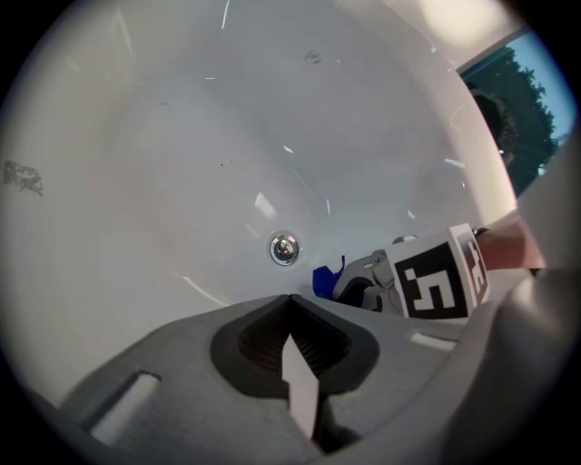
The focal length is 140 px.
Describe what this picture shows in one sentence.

A wide-angle view looks into a glossy white basin with a round metal drain, with grey equipment in the foreground and a black-and-white square marker at the right.

Estimate how far the drain at [283, 249] lies from pixel [217, 272] in the physical scene. Give it in centimetres. Round it. Tell me briefly.

Around 18 centimetres, point to point.

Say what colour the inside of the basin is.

The inside of the basin is white.

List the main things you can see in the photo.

White basin, round metal drain, grey device, black-and-white marker, small blue item, trees

